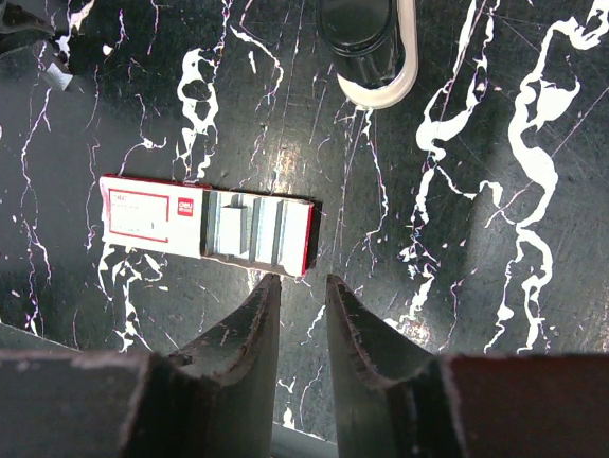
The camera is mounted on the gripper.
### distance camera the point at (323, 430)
I'd say 23.8 centimeters.

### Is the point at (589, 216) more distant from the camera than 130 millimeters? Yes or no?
yes

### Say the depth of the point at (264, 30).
About 21.0 centimeters from the camera.

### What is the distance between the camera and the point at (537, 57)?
I'd say 17.7 centimeters.

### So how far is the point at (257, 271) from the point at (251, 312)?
Close to 12.6 centimeters.

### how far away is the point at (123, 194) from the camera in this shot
Estimated at 23.8 centimeters.

